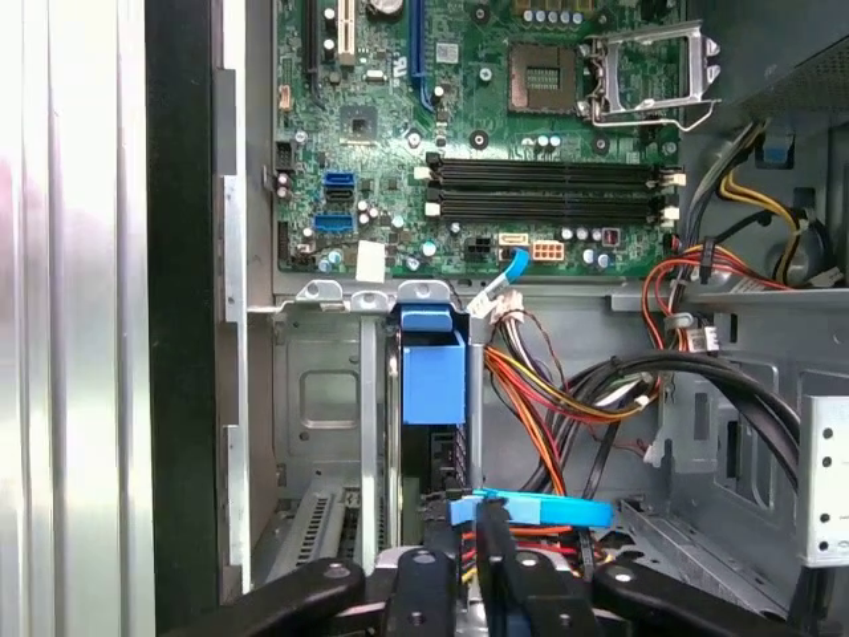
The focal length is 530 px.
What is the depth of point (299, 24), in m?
0.303
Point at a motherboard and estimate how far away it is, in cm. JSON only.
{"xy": [438, 140], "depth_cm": 31.2}
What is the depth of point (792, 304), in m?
0.232
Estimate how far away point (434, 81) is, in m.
0.312
